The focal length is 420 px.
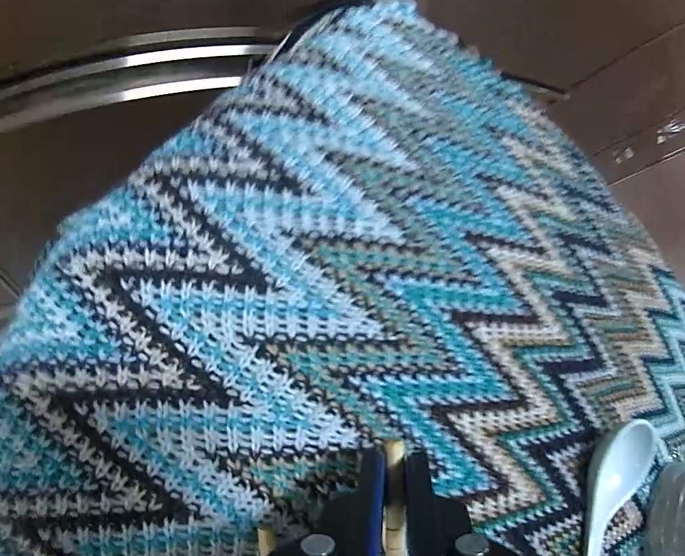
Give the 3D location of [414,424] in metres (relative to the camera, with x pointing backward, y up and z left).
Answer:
(-0.141, -0.052, -0.025)

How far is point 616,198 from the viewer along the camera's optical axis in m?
0.25

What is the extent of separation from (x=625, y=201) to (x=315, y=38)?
0.97 meters

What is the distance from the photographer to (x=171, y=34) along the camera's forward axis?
0.19 meters

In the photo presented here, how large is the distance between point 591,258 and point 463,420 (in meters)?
0.14

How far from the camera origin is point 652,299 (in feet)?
0.78

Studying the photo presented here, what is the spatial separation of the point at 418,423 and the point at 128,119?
24.4 centimetres

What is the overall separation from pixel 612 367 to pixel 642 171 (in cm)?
87.6

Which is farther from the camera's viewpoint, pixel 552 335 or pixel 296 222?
pixel 552 335

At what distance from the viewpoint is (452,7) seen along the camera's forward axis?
0.24 metres

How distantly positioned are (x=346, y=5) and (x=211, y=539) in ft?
0.86

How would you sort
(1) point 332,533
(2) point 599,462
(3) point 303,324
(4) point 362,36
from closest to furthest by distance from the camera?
(1) point 332,533, (3) point 303,324, (2) point 599,462, (4) point 362,36

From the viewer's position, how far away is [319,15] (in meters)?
0.21

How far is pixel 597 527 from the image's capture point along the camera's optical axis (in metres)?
0.15

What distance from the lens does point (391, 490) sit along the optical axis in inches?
4.38

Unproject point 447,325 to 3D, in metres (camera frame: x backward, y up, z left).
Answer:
(-0.160, -0.018, -0.041)

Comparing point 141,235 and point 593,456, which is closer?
point 141,235

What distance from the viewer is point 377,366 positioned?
0.468ft

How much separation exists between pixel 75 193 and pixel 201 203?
0.22m

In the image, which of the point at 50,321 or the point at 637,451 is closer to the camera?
the point at 50,321

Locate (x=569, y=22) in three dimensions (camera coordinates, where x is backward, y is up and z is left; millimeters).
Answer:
(-260, 221, -171)

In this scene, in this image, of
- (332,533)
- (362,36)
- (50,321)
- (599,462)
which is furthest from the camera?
(362,36)

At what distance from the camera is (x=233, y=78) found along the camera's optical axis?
24.0cm
